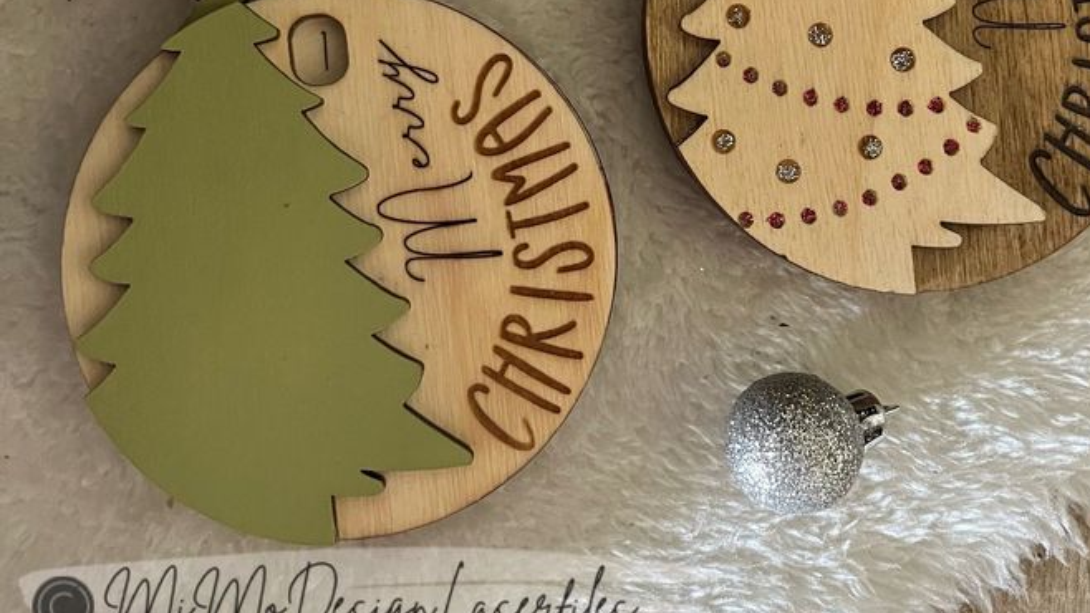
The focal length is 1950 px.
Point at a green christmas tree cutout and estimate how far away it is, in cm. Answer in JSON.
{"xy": [249, 300], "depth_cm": 34.4}
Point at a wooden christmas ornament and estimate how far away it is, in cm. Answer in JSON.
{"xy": [342, 229], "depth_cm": 34.5}
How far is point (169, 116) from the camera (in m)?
0.345
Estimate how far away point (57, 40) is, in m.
0.359
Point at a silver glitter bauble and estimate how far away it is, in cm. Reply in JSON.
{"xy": [799, 441], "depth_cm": 34.3}
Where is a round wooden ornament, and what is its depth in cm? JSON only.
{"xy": [908, 24], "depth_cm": 36.0}
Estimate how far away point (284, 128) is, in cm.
34.5
